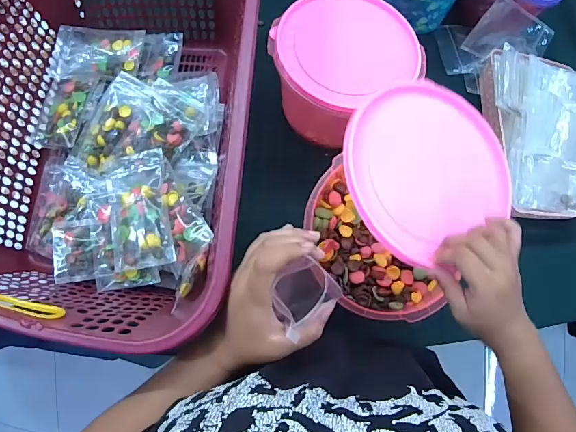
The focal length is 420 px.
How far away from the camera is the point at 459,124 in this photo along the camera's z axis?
17.47 inches

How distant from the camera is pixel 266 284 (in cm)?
32.4

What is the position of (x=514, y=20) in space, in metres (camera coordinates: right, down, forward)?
(0.453, -0.372, 0.671)

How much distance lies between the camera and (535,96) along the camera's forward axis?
0.640 metres

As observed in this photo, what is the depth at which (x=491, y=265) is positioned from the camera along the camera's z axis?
1.125 feet

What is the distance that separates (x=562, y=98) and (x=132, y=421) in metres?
0.843

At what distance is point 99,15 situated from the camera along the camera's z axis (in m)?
0.650

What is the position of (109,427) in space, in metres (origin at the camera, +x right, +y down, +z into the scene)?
(-0.181, 0.224, 0.366)

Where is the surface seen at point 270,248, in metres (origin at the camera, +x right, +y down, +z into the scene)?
(-0.014, 0.026, 0.328)

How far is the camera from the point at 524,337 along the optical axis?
354mm

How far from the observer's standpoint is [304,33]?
0.556 meters

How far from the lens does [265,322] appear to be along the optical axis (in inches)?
13.19

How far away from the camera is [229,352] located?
0.359 meters
